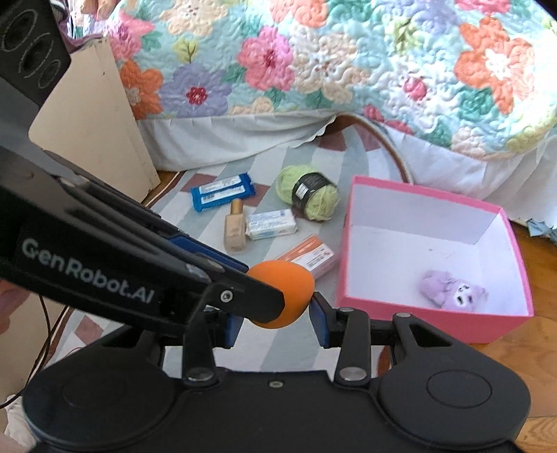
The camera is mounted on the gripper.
<question>Tell me: the spot at pixel <425, 87> or the spot at pixel <252, 44>, which is nearer the camera?</question>
<answer>spot at pixel <425, 87></answer>
<question>Distance from camera to the spot at pixel <146, 159>: does it exceed 0.8 m? Write 1 for yes and 0 for no.</question>
<answer>0</answer>
<question>Distance of the spot at pixel <155, 177> from the lens, in meters? No need to be exact. Just the number.</question>
<answer>0.58</answer>
<question>Give me the range from the camera to the spot at pixel <302, 80>. I need it in meters. No need to be exact. Just the number.</question>
<answer>0.43</answer>
<question>Please report the distance between the lens and the spot at pixel <357, 164>. I need it in meters. No need to be exact. Just the number.</question>
<answer>0.52</answer>
